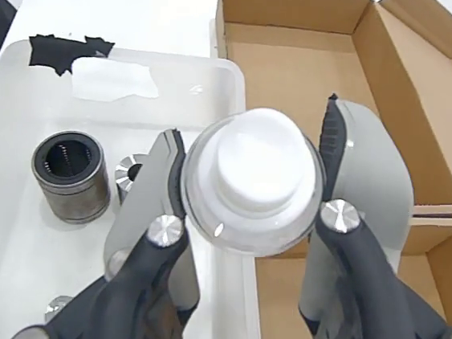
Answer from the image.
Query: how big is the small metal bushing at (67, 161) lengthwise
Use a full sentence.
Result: The estimate for the length of the small metal bushing at (67, 161) is 7.8 cm.
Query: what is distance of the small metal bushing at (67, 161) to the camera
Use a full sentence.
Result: The distance between the lens and the small metal bushing at (67, 161) is 32.3 cm.
